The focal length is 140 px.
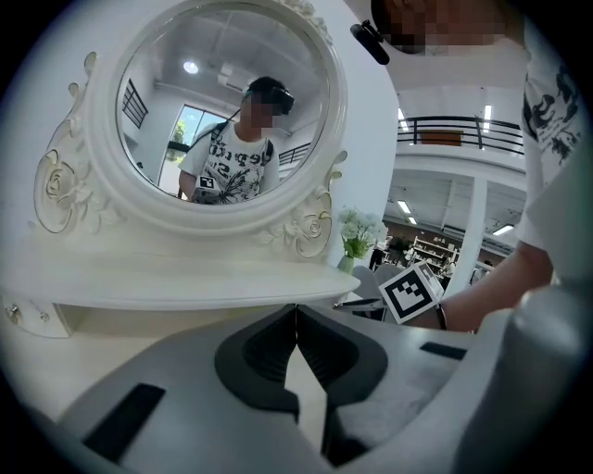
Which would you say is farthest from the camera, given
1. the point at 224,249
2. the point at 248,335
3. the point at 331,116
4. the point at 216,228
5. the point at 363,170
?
the point at 363,170

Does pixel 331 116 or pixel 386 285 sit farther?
pixel 331 116

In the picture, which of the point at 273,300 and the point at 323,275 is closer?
the point at 273,300

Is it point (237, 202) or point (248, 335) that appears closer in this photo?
point (248, 335)

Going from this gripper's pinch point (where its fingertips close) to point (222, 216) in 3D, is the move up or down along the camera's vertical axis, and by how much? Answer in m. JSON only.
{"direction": "up", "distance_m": 0.088}

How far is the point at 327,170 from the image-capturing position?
319 millimetres

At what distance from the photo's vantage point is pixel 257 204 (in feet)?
0.804

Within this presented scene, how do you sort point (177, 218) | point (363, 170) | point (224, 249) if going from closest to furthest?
point (177, 218), point (224, 249), point (363, 170)

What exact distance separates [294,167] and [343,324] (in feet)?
0.992

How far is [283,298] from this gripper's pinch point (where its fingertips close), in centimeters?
9.4

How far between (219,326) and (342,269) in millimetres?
416

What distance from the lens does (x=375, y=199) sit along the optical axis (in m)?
0.639

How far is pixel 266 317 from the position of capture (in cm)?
8.5

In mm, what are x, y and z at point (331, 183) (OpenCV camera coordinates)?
(93, -141, 350)

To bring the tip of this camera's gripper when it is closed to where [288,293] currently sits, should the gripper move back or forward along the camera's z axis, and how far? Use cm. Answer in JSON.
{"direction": "forward", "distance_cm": 9.2}

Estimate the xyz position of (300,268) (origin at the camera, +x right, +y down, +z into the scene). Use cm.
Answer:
(1.1, 7.5, 33.1)

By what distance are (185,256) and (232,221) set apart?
10.3 cm

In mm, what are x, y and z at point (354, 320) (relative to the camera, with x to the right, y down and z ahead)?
(36, 52, 75)

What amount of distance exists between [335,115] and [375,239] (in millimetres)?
342

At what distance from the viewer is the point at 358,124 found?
0.398 m

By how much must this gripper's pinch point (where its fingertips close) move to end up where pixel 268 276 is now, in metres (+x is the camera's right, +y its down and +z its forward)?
(-0.059, 0.020, 0.141)

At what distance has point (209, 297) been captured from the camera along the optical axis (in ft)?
0.480

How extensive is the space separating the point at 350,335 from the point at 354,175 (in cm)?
50.8

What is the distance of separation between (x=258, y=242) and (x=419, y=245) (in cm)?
668.3

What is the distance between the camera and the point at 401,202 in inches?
141.48

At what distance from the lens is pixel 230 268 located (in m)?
0.238

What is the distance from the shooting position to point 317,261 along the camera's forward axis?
0.399 m
